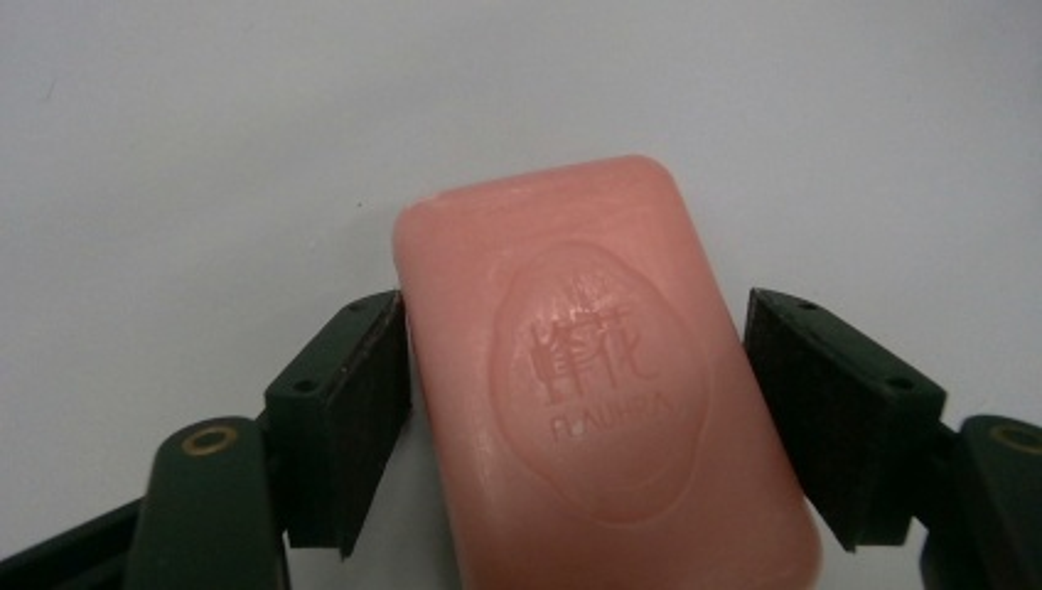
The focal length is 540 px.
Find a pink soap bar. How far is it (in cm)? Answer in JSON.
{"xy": [620, 483], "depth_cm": 7.7}
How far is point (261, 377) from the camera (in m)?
0.11
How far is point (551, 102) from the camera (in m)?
0.13
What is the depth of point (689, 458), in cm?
7.9
